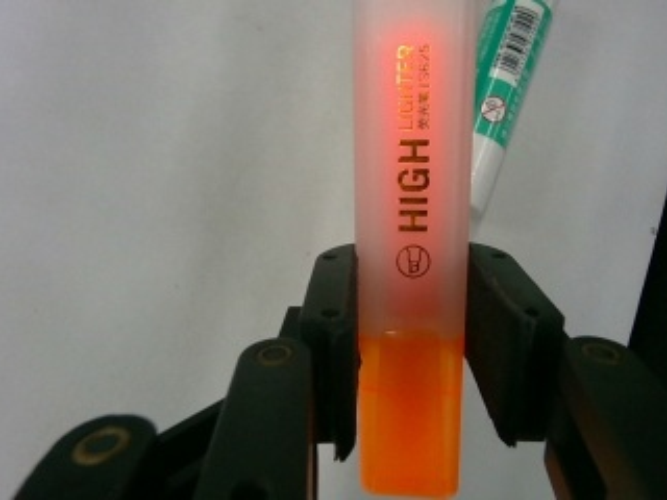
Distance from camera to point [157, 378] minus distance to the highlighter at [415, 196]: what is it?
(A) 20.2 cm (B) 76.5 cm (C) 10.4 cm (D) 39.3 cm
(C) 10.4 cm
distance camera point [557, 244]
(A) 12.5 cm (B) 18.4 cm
(B) 18.4 cm
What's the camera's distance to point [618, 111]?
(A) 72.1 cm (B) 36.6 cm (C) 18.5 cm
(C) 18.5 cm
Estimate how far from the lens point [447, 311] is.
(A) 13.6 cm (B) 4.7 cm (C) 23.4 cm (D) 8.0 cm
(D) 8.0 cm
